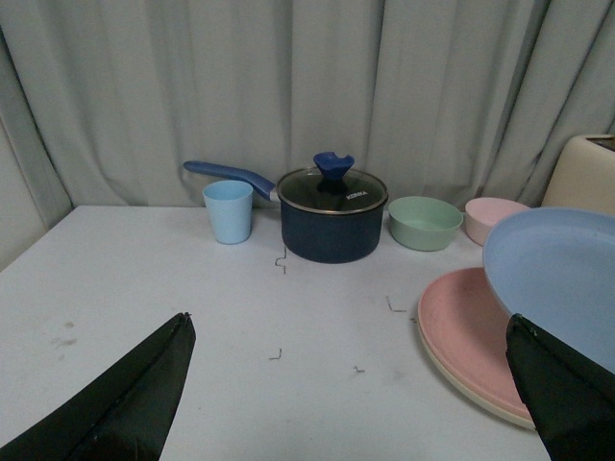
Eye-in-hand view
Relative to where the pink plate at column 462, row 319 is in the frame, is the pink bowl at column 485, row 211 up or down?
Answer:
up
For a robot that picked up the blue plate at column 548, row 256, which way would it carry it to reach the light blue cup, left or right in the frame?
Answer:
left
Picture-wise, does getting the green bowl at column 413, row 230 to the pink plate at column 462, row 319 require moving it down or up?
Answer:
down
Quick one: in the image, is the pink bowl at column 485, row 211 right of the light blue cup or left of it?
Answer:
right
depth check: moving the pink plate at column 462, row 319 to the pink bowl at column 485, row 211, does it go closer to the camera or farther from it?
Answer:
farther
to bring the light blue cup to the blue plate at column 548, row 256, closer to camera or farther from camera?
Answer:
closer
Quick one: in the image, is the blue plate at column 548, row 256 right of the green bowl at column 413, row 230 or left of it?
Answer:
right
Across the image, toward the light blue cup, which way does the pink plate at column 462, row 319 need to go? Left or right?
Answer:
left
